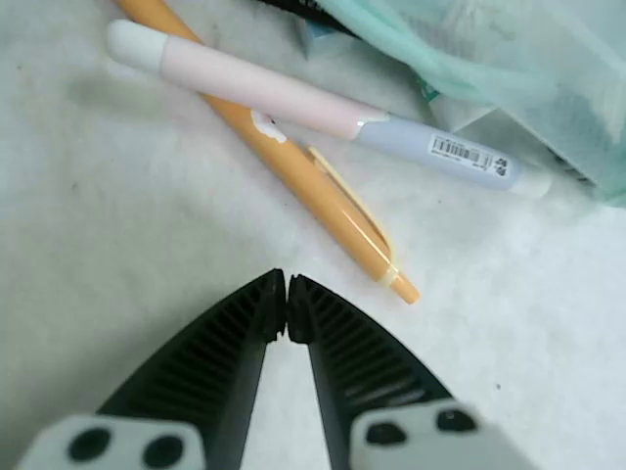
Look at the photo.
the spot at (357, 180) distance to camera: 138 millimeters
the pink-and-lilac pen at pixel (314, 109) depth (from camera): 125 millimeters
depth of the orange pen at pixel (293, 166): 130 millimeters
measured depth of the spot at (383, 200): 139 millimeters
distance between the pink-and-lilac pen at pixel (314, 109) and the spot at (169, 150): 45 millimeters
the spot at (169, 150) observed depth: 133 millimeters
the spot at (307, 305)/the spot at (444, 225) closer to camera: The spot at (307, 305)
